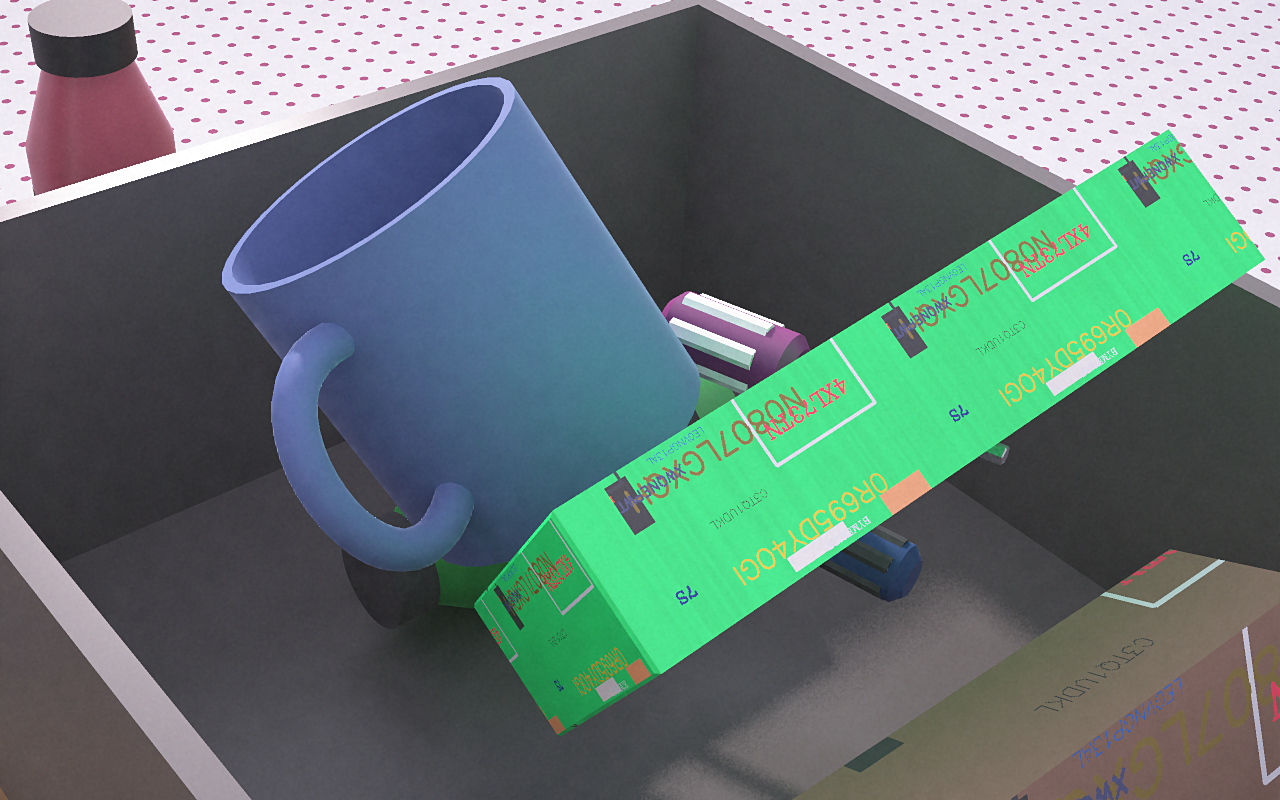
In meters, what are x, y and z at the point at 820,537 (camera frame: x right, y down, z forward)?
(0.034, 0.026, 0.329)

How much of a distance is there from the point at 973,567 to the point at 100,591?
0.262 m

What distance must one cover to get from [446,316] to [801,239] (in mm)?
218

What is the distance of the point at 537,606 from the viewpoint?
0.350 m

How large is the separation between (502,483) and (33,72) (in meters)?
2.408

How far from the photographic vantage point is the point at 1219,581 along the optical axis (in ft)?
1.314

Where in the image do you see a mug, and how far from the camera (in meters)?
[455,332], 0.388 meters

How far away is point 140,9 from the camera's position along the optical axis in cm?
278.3

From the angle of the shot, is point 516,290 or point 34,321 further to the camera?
point 34,321

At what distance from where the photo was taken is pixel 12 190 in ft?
7.589

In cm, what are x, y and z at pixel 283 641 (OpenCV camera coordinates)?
(-10.2, 6.9, 49.4)

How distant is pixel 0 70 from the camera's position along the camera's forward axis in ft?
8.503

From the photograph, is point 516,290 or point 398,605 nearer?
point 516,290

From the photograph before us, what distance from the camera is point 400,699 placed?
0.478 meters

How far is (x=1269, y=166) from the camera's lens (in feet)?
8.256

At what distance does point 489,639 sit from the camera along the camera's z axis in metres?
0.498

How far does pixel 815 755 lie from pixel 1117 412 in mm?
132

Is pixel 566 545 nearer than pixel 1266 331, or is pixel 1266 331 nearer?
pixel 566 545
